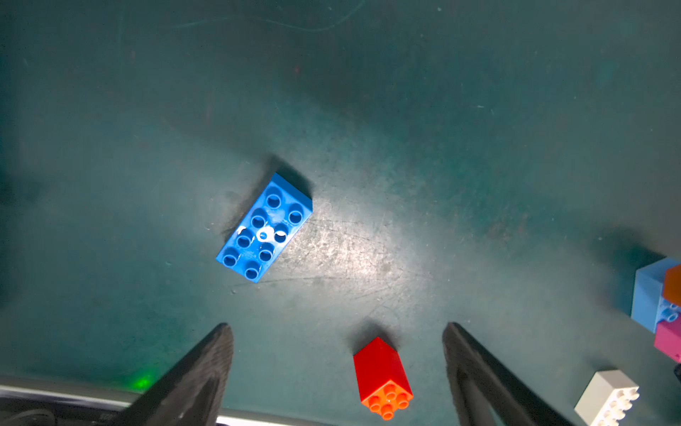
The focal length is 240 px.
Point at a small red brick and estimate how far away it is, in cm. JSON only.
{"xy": [383, 377], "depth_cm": 18.8}
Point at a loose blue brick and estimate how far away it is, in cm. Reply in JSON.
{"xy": [265, 226], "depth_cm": 14.7}
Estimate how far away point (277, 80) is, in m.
0.139
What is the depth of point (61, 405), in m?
0.200
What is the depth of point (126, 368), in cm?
20.0
